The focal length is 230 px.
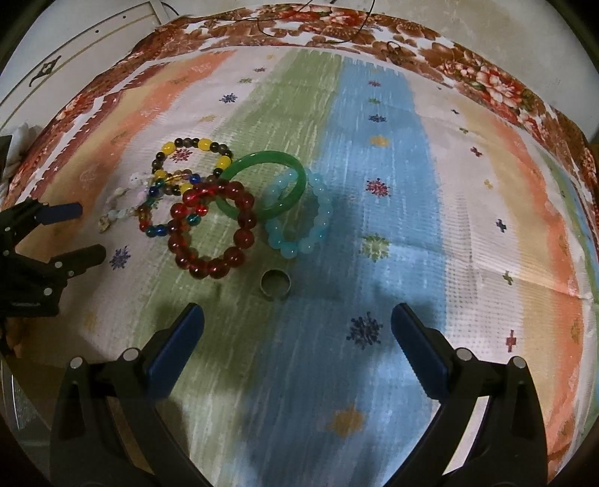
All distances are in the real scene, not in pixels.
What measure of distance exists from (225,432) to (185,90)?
411mm

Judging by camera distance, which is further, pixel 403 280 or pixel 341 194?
pixel 341 194

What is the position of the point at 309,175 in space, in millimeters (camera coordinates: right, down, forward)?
(8, -55, 186)

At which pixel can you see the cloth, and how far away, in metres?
(467, 187), 0.189 metres

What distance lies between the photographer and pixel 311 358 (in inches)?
4.79

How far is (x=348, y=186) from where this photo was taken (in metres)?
0.18

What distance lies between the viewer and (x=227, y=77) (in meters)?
0.28

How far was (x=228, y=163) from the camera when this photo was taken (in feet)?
0.62

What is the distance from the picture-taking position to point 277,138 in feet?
0.68

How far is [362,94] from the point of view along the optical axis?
0.865 feet

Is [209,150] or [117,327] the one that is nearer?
[117,327]

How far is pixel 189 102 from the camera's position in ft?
0.81

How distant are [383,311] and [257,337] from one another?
0.08 m

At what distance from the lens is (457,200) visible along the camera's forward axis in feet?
0.59

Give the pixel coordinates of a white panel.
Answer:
(75, 45)

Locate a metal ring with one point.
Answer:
(275, 284)

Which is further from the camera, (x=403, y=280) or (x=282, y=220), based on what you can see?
(x=282, y=220)

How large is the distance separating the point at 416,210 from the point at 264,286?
0.441 feet

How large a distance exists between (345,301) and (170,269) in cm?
12.1

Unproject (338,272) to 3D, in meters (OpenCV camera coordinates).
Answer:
(0.025, 0.020, 0.148)

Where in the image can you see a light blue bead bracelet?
(302, 242)
